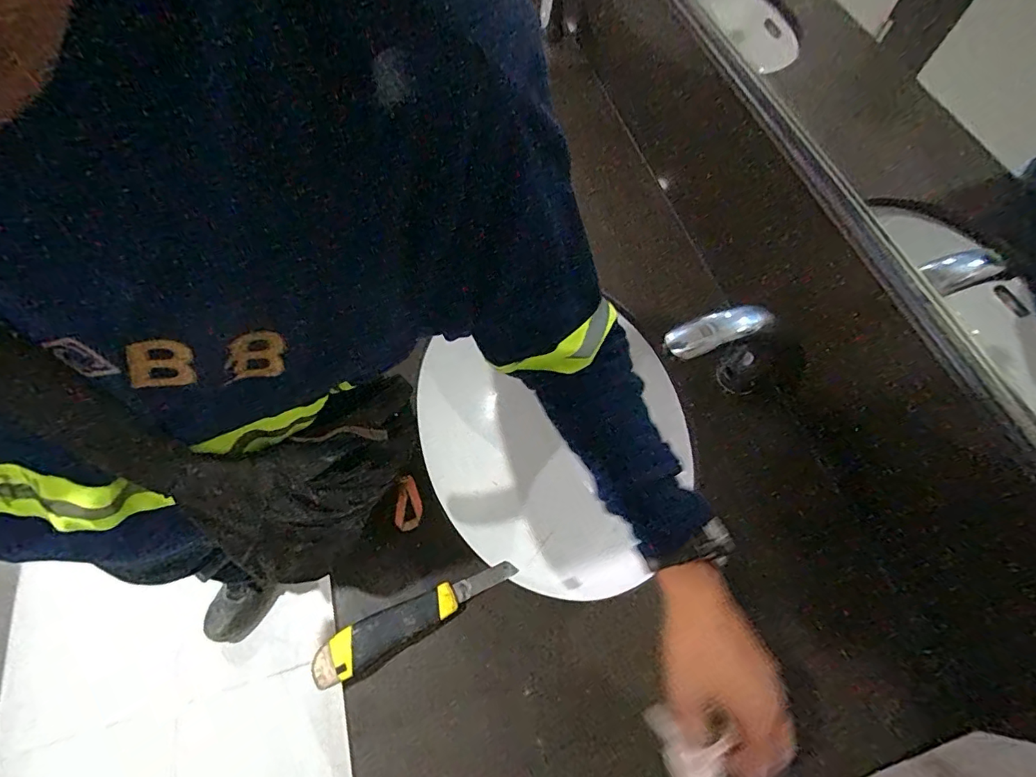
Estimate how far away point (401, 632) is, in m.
0.475
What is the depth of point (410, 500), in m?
0.532
